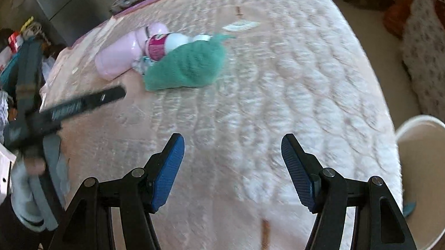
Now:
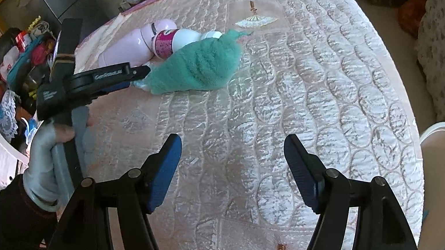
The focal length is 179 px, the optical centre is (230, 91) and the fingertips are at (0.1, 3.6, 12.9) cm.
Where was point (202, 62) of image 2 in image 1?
[193, 62]
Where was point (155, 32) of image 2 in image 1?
[149, 36]
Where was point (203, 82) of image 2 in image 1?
[193, 80]
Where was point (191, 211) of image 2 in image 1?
[184, 194]
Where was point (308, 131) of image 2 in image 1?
[286, 120]
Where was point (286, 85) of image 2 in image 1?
[267, 81]
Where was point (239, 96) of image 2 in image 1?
[225, 91]
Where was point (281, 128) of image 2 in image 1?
[262, 117]
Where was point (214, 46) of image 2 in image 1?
[203, 48]
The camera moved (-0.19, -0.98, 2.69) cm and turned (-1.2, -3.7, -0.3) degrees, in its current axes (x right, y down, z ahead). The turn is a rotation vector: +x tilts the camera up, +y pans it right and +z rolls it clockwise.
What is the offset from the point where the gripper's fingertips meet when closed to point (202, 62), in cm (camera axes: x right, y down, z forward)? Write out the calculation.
In image 1: (193, 62)
Lens distortion: small
Without the rotation = (193, 62) rotated by (1.2, 3.7, 0.3) degrees = (205, 58)
Shift in y = 58 - 62 = -4 px, too small to triangulate
Depth ≈ 18.5 cm
Right of the camera = (x - centre x) × depth / focal length = (202 - 230) × 18.5 / 179 = -2.9 cm
Down from the camera = (y - centre y) × depth / focal length = (62 - 91) × 18.5 / 179 = -3.0 cm
From the fingertips = (right, down, depth) - fingertips = (-2.9, -3.0, 18.5) - (0.1, 3.6, 12.9) = (-3.0, -6.6, 5.6) cm
Is that point where the fingertips would close? no
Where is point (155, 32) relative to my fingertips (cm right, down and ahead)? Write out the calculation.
In image 1: (149, 36)
Lens distortion: too large to triangulate
Depth ≈ 27.9 cm
Right of the camera ≈ -12.9 cm
Down from the camera ≈ -10.3 cm
From the fingertips = (right, down, depth) - fingertips = (-12.9, -10.3, 27.9) - (0.1, 3.6, 12.9) = (-13.0, -13.9, 15.0) cm
Is that point where the fingertips would close? no
